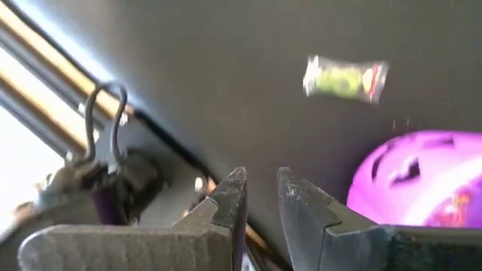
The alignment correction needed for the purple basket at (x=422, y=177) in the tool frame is 0.11 m right and 0.02 m down.
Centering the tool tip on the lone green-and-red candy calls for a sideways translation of 0.10 m right.
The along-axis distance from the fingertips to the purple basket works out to 0.04 m.
